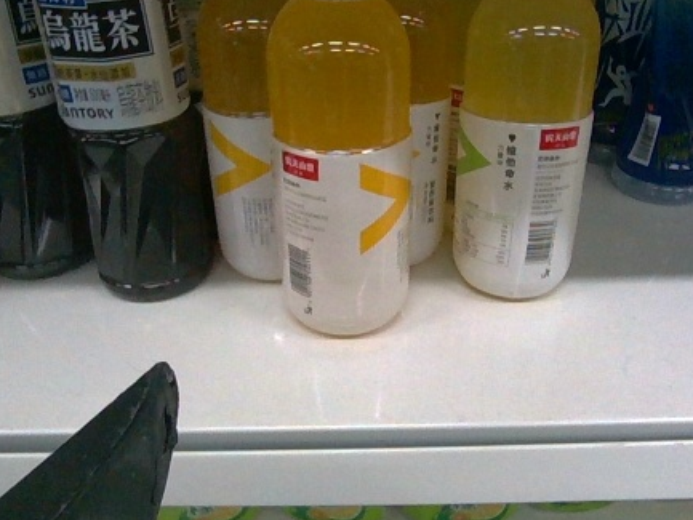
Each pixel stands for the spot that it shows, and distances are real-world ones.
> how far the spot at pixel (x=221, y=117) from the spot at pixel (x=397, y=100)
Approximately 93 millimeters
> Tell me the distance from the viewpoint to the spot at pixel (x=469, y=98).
Approximately 302 millimeters
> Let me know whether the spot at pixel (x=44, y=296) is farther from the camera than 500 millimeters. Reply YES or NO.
NO
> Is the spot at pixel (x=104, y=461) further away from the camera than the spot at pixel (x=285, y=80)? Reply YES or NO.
NO
